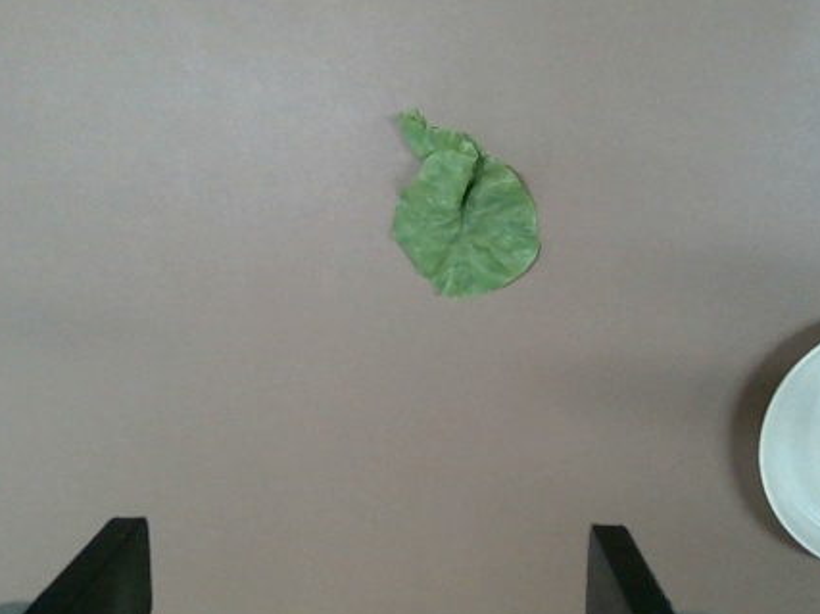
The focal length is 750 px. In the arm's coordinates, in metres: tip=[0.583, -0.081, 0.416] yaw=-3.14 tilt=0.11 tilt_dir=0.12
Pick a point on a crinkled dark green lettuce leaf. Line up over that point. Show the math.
Crinkled dark green lettuce leaf: at (463, 219)
Going straight down, the gripper lands at: (463, 306)
Offset right in the image ≈ 0.001 m
Offset up in the image ≈ 0.067 m
Image right, in the arm's axes = (cos(yaw), sin(yaw)) = (cos(-3.14), sin(-3.14)) = (-1.000, -0.002)
Image up, in the arm's axes = (-sin(yaw), cos(yaw)) = (0.002, -1.000)
Move = offset right × image right + offset up × image up = 0.001 × (-1.000, -0.002) + 0.067 × (0.002, -1.000) = (-0.001, -0.067) m
Target = tip + move = (0.583, -0.081) + (-0.001, -0.067) = (0.582, -0.148) m
Length of the move = √((-0.001)² + (-0.067)²) = 0.067 m
Lined up before the move (within 0.02 m)? 0.067 ≥ 0.02, so no
